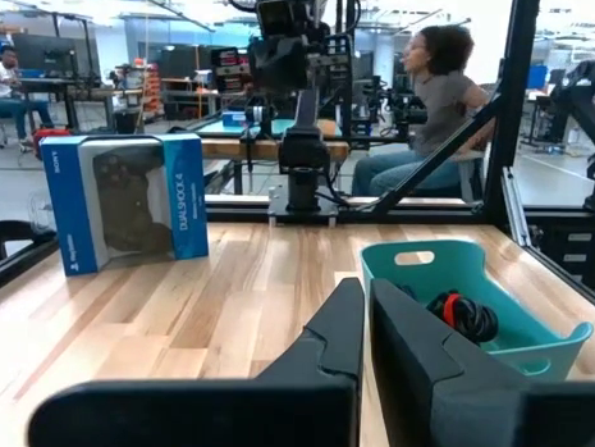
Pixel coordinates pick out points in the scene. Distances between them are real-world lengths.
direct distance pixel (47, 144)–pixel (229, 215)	0.306 meters.
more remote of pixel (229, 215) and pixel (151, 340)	Pixel (229, 215).
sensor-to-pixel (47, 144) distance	0.496 meters.
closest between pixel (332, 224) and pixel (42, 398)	Pixel (42, 398).
